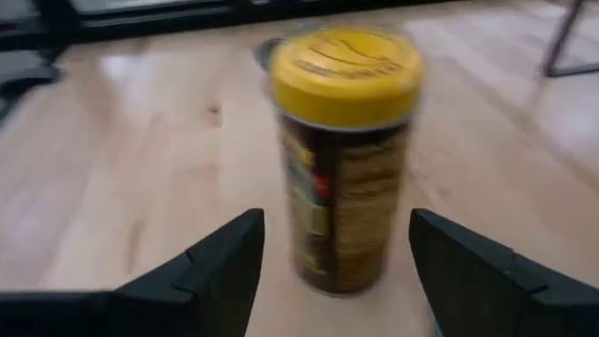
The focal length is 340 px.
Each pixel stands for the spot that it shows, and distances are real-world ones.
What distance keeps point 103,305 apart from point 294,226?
118 mm

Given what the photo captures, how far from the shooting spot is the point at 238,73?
0.346m

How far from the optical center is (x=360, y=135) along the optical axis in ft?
0.341

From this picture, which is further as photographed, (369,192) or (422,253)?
(369,192)

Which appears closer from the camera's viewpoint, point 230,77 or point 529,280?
point 529,280

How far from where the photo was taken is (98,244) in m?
0.195

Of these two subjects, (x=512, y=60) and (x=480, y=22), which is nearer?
(x=512, y=60)

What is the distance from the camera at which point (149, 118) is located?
11.48 inches

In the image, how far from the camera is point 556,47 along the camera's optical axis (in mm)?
315

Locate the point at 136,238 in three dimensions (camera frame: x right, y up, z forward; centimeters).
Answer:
(-9.2, -4.0, 19.6)

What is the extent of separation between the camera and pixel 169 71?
359 millimetres

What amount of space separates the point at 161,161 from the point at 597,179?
11.34 inches

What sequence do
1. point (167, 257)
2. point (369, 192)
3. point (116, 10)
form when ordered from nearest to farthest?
point (369, 192), point (167, 257), point (116, 10)

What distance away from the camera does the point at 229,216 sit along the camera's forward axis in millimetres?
205

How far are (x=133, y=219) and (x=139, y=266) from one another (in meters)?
0.037

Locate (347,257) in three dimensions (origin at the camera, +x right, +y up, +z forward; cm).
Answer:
(2.0, -3.7, 14.4)

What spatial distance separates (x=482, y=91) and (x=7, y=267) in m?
0.354

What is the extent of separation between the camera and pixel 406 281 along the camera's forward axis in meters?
0.166

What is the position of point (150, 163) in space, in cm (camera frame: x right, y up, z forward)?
(-10.6, 0.4, 24.7)

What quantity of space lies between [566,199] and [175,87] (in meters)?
0.322

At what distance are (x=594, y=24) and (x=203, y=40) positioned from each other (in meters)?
0.464

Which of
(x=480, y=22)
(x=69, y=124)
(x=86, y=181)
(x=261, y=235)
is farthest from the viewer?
(x=480, y=22)

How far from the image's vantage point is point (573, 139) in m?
0.238
